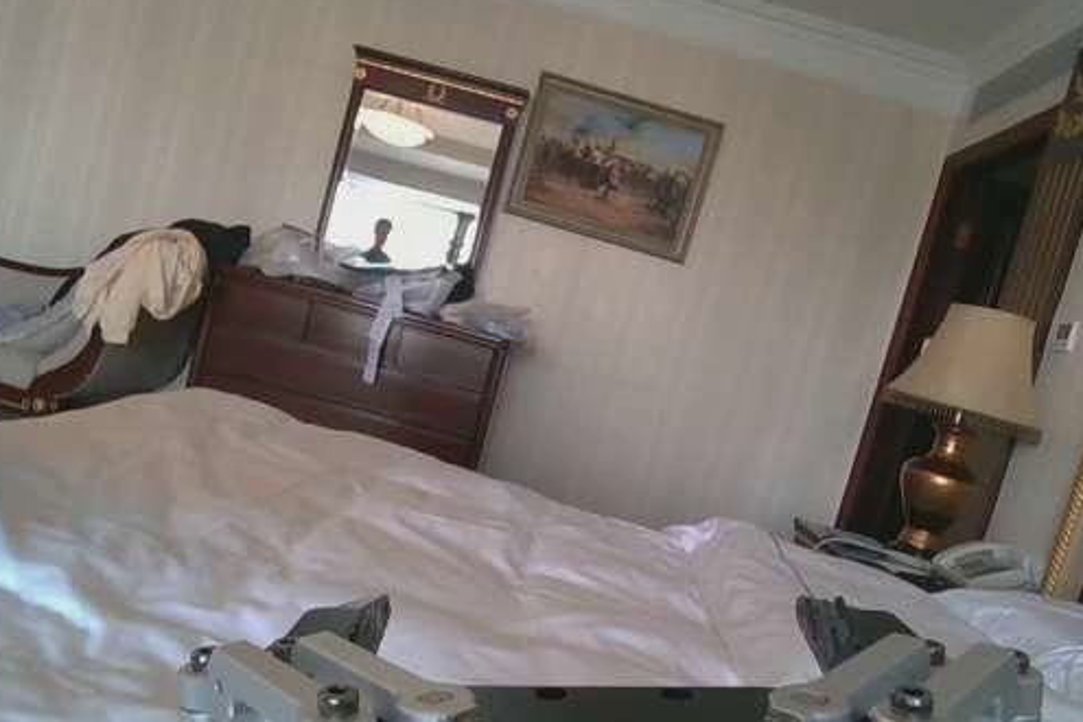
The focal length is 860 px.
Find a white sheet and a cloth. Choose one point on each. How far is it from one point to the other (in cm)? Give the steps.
White sheet: at (49, 561), depth ≈ 77.8 cm
Cloth: at (156, 272), depth ≈ 298.1 cm
Gap in the image plane ≈ 111.8 cm
Depth gap = 298.1 - 77.8 = 220.3 cm
Distance = sqrt(gap in the image plane^2 + depth gap^2) = sqrt(111.8^2 + 220.3^2) = 247.0 cm
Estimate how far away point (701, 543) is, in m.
1.76
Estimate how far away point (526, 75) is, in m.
3.67
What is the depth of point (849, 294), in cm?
374.2
